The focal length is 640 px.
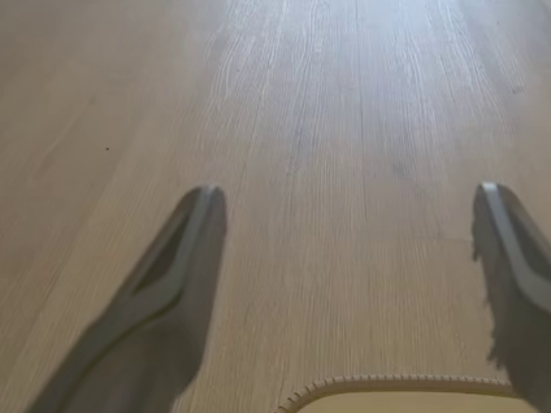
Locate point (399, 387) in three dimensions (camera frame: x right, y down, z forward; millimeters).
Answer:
(95, 138, 499)

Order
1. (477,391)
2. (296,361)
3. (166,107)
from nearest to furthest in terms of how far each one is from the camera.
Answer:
(477,391), (296,361), (166,107)

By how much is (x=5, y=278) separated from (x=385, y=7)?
107.2 cm

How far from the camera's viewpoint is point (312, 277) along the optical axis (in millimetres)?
803

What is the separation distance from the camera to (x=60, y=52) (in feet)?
4.086

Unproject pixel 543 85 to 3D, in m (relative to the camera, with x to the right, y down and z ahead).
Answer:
(0.540, -0.243, 1.221)

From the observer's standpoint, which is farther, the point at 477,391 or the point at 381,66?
the point at 381,66

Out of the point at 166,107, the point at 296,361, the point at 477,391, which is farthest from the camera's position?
the point at 166,107

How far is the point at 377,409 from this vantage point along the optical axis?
1.673ft

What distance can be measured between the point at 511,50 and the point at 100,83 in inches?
33.77

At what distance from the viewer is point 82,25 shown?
1.343 m

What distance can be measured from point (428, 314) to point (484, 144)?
0.405m

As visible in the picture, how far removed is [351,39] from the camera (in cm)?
135.1

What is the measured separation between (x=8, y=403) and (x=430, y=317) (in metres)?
0.444

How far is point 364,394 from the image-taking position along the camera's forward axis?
501 mm

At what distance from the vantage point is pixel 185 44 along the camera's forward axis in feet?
4.248

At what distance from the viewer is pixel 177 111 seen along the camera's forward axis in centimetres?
110.0

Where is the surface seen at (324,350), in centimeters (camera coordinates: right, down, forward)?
(5.4, 15.5, 71.7)

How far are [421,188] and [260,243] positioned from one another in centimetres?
26.4

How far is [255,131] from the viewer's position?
3.459 ft

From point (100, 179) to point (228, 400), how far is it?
0.413 metres
